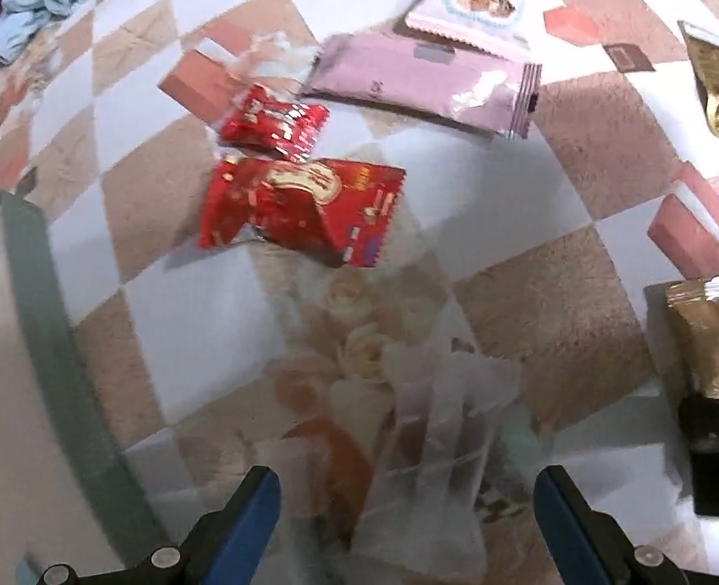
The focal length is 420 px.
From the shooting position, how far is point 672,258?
0.141 m

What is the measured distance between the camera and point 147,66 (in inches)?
7.86

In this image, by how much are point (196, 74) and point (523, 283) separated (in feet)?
0.634

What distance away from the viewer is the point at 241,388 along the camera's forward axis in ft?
0.519

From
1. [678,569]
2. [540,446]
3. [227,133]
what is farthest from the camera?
[227,133]

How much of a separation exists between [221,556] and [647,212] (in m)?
0.192

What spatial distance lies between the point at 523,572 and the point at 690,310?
13.1 centimetres

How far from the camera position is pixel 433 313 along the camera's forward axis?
15.2 centimetres

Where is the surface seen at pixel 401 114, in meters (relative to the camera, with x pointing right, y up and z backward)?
(0.016, 0.077, -0.168)

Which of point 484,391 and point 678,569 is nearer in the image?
point 678,569

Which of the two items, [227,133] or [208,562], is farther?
[227,133]

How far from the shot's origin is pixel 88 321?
17.6 centimetres

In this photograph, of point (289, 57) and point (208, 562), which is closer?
point (208, 562)

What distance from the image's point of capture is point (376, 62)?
16.0 cm

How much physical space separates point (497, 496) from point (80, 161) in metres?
0.272

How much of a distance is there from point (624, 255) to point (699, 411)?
70 mm

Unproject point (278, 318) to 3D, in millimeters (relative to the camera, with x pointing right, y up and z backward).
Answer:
(-32, -10, -161)

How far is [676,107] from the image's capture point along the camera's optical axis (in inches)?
5.98

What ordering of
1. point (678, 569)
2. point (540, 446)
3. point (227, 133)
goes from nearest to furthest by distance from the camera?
point (678, 569), point (540, 446), point (227, 133)

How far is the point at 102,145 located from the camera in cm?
19.4

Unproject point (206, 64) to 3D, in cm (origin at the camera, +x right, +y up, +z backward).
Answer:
(-8.4, 12.5, -19.1)

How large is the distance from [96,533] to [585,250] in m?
0.226

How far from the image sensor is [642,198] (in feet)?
0.484
